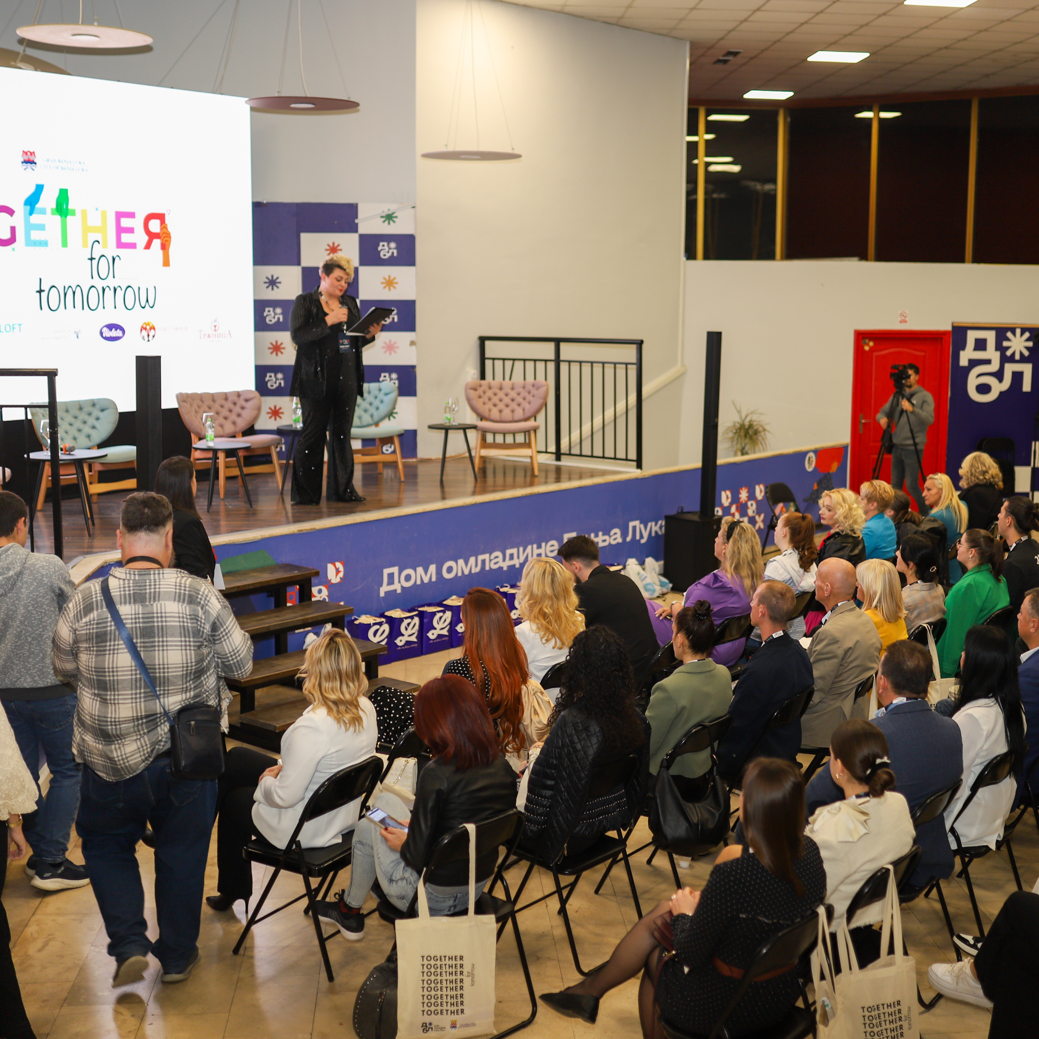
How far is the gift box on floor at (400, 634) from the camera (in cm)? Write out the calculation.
Edge pixels: (398, 608), (398, 660)
Actual size ≈ 32.6 cm
Size in pixels = 660 - 608 = 52 px
Focal length ≈ 1120 px
Distance from the camera = focal length · actual size / size in pixels = 1120 · 32.6 / 52 = 702.2 cm
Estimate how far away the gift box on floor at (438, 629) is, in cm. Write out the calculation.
Edge pixels: (429, 604), (440, 650)
Actual size ≈ 30.2 cm
Size in pixels = √((440 - 429)² + (650 - 604)²) = 47 px
Distance from the camera = focal length · actual size / size in pixels = 1120 · 30.2 / 47 = 719.7 cm
